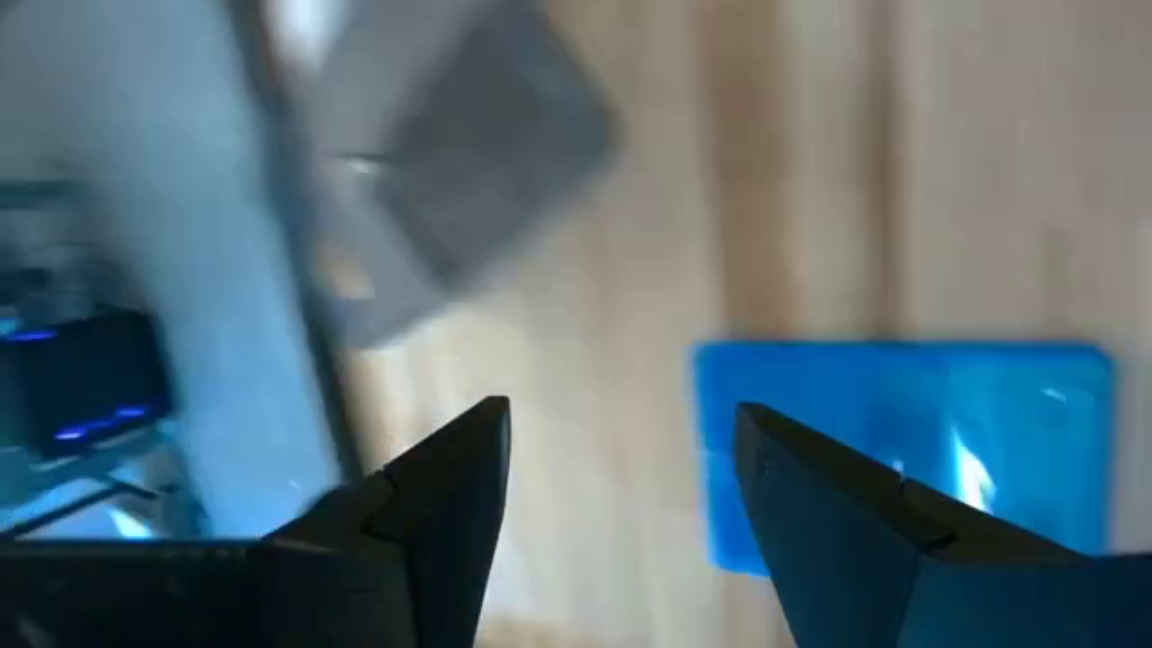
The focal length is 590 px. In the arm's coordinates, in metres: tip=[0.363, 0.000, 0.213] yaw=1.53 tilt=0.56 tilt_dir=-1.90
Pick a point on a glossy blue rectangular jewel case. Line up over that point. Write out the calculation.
Glossy blue rectangular jewel case: at (909, 441)
Where the gripper would land: (823, 297)
Gap right in the picture ≈ 0.044 m
Gap up in the picture ≈ -0.065 m
Picture right, in the arm's axes = (cos(yaw), sin(yaw)) = (cos(1.53), sin(1.53)) = (0.041, 0.999)
Picture up, in the arm's axes = (-sin(yaw), cos(yaw)) = (-0.999, 0.041)
Move = gap right * picture right + gap up * picture up = 0.044 * (0.041, 0.999) + (-0.065) * (-0.999, 0.041) = (0.067, 0.041) m
Target = tip + move = (0.363, 0.000) + (0.067, 0.041) = (0.430, 0.041) m
Length of the move = sqrt(0.067^2 + 0.041^2) = 0.079 m
Lined up before the move (within 0.02 m)? 0.079 >= 0.02, so no
